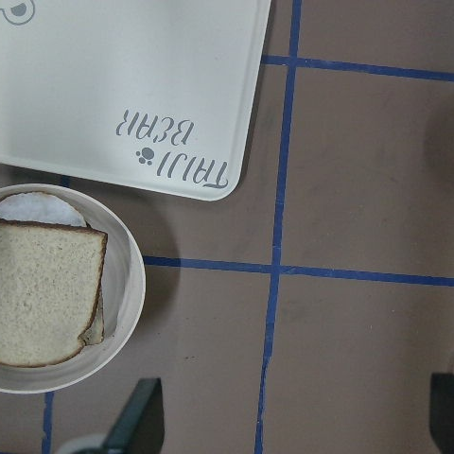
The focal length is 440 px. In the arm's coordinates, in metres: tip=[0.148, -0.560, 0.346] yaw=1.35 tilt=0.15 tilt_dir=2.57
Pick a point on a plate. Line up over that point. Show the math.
Plate: at (131, 303)
Where the gripper would land: (257, 286)
Error right in the picture ≈ -0.141 m
Error up in the picture ≈ -0.014 m
Picture right, in the arm's axes = (cos(yaw), sin(yaw)) = (cos(1.35), sin(1.35)) = (0.219, 0.976)
Picture up, in the arm's axes = (-sin(yaw), cos(yaw)) = (-0.976, 0.219)
Move = error right × picture right + error up × picture up = -0.141 × (0.219, 0.976) + (-0.014) × (-0.976, 0.219) = (-0.017, -0.141) m
New position = tip + move = (0.148, -0.560) + (-0.017, -0.141) = (0.131, -0.701) m
Distance to move = √((-0.017)² + (-0.141)²) = 0.142 m
Lined up already (within 0.02 m)? 0.142 ≥ 0.02, so no
